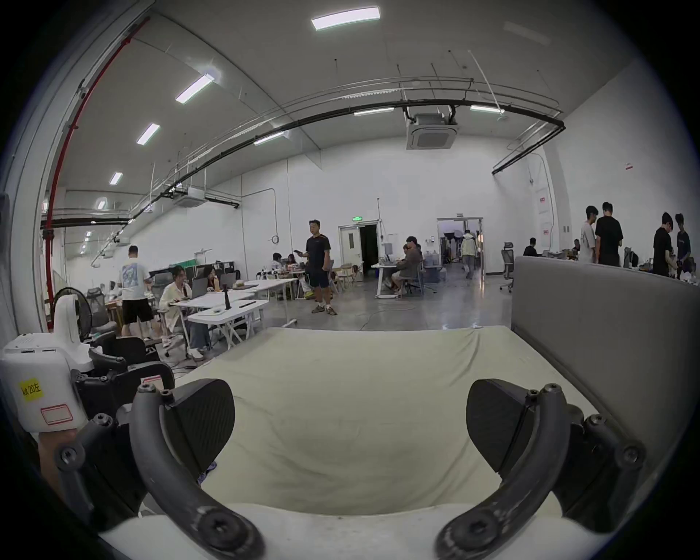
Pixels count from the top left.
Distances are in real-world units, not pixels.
Between the spot at <450, 181> and the spot at <270, 132>, the distance is 19.4ft.
Compared with the spot at <433, 439>, the spot at <481, 293> is farther from the lens by 12.4ft.
In this image, the depth of the spot at <530, 290> is roughly 3.1ft.
Between the spot at <450, 181> and the spot at <270, 132>, the lens is nearest to the spot at <270, 132>.
The z-distance from the camera to the spot at <255, 252> is 27.4ft.
The spot at <406, 286> sits 16.2ft from the camera.
